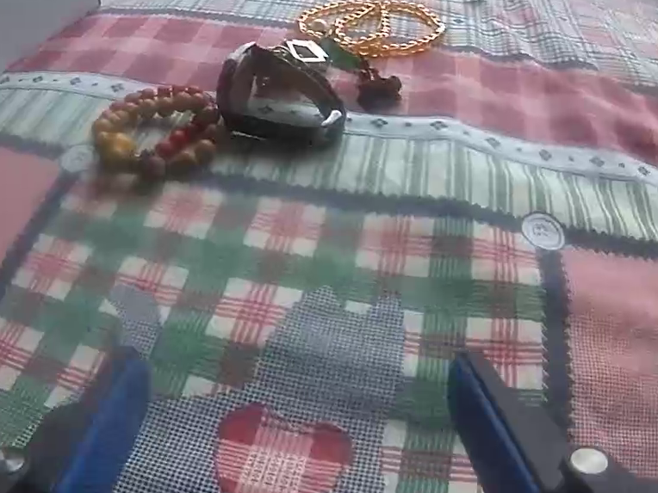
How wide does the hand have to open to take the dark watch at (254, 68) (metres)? 0.069 metres
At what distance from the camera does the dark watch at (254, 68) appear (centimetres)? 28.8 centimetres
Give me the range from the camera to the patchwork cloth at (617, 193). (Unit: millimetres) 254 millimetres
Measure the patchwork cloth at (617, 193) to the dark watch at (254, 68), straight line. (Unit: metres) 0.215 metres
